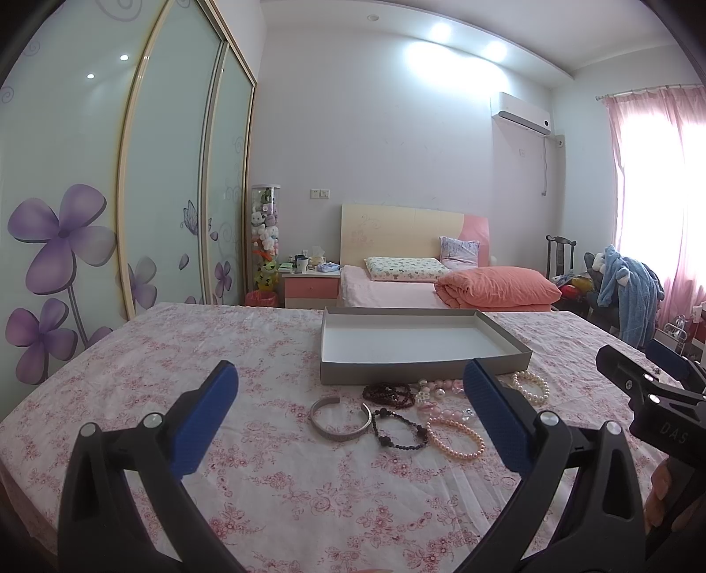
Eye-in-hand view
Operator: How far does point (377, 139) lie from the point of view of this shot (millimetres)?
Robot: Approx. 2211 millimetres
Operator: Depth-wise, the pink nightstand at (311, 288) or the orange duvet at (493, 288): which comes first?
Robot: The orange duvet
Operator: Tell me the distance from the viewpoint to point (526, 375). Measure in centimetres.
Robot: Approx. 33.4 centimetres
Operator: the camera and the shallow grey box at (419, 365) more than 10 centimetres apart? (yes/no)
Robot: Yes
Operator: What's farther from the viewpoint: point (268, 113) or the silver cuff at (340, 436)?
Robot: Point (268, 113)
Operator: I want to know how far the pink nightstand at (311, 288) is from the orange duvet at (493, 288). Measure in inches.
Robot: Approx. 53.5 inches
